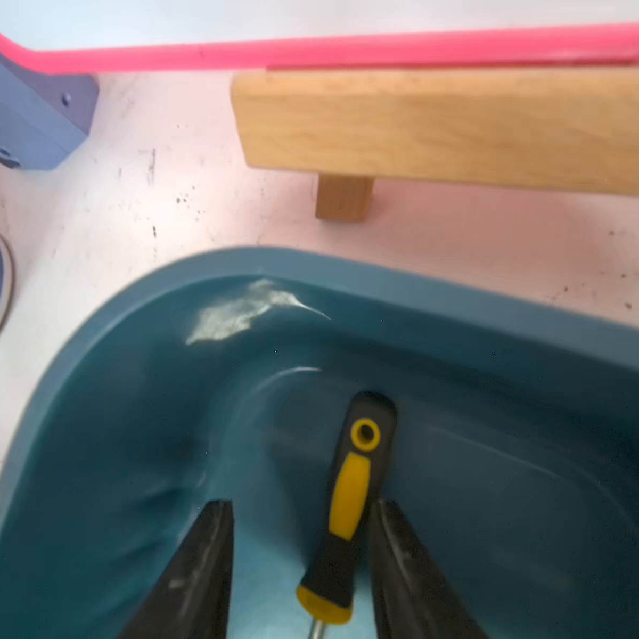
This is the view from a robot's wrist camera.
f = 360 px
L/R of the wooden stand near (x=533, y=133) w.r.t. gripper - right
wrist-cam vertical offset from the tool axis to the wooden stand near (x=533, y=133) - 9 centimeters up
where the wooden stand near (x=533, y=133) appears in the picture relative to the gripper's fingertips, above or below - above
